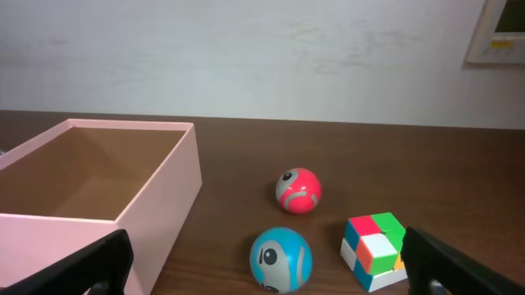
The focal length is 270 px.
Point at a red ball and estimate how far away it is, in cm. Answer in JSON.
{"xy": [299, 190], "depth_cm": 32.7}
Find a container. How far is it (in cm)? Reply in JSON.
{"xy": [169, 193], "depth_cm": 29.0}
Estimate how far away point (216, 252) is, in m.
0.301
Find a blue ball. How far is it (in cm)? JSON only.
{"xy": [280, 259], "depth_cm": 23.2}
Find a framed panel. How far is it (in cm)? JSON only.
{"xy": [502, 29], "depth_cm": 48.2}
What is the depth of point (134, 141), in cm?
38.3
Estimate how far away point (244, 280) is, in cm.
27.1
